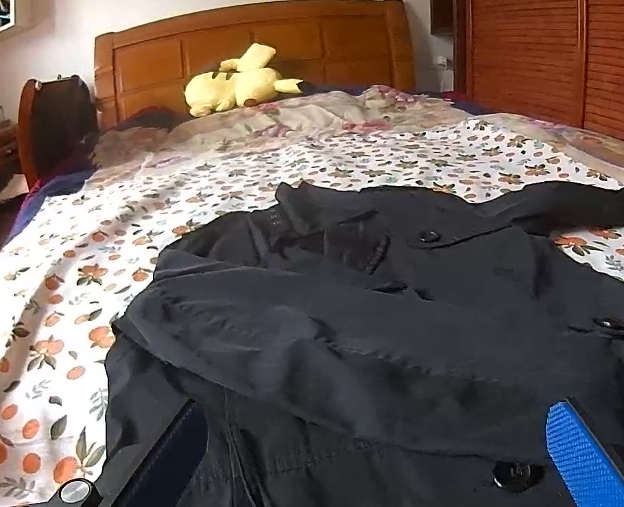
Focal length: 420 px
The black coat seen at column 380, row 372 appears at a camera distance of 27 cm.
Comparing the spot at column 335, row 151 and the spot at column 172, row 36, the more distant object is the spot at column 172, row 36.
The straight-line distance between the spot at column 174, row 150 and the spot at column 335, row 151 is 63 cm.
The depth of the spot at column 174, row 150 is 134 cm.
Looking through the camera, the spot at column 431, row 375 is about 26 cm away.
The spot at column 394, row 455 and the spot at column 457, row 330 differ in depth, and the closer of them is the spot at column 394, row 455.
